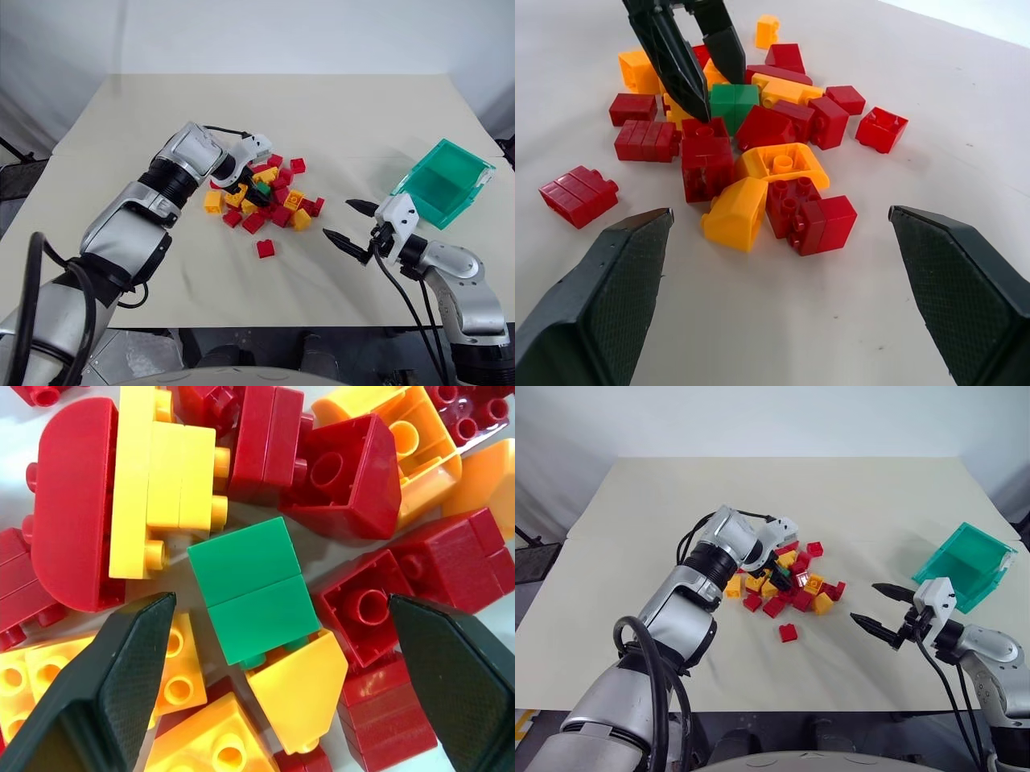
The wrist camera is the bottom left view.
- the green block at (x=252, y=587) range from camera: 3.8 inches
- pixel (x=264, y=525) depth value: 3.7 inches
- pixel (x=243, y=480) observed depth: 3.8 inches
